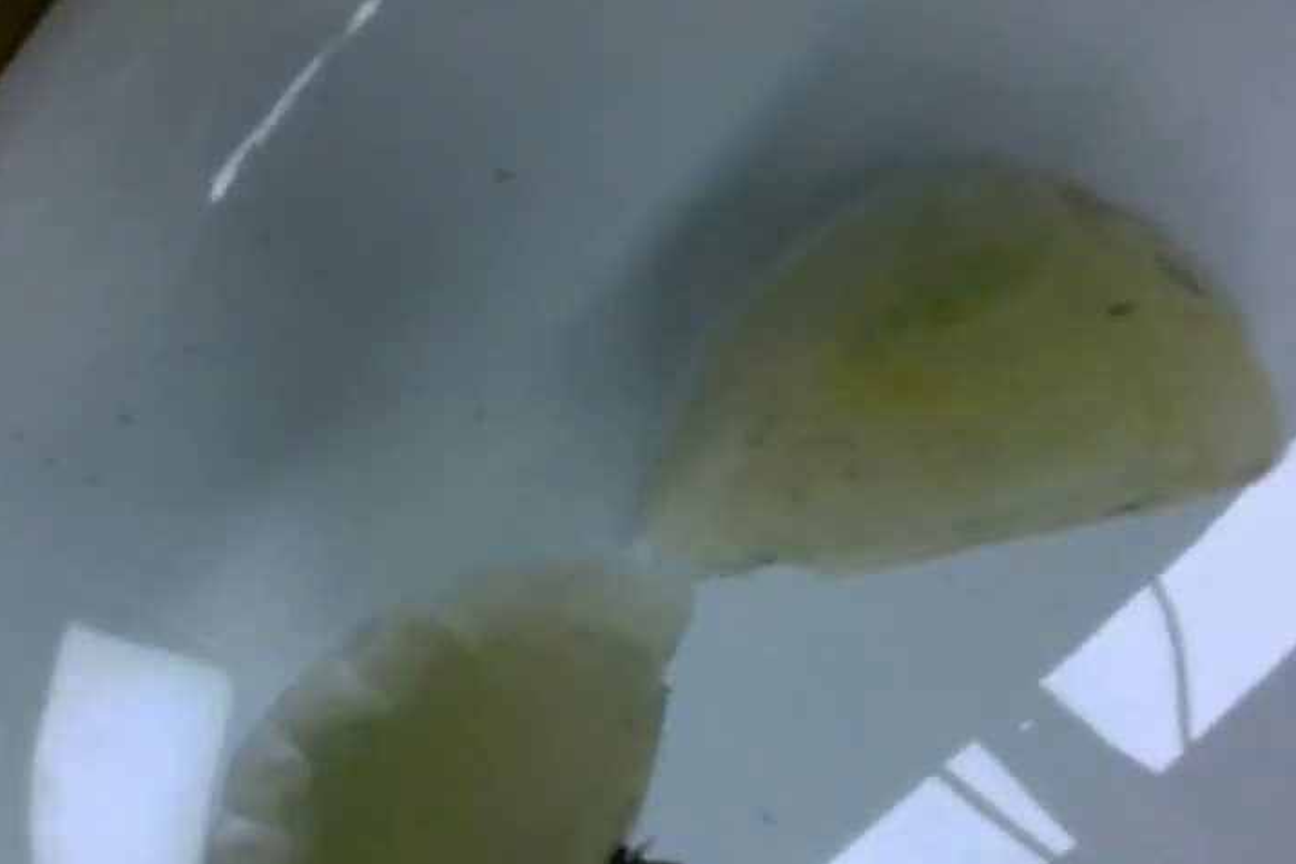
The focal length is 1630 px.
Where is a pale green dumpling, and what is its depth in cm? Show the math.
Position in the image: (985, 381)
Endpoints: (900, 186), (978, 544)
Size in pixels = √((978 − 900)² + (544 − 186)²) = 366 px
Real size ≈ 3.2 cm
Distance = focal length × real size / size in pixels = 1630 × 3.2 / 366 = 14.3 cm
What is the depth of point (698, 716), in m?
0.16
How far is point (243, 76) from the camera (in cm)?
12.1
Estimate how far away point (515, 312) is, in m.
0.14
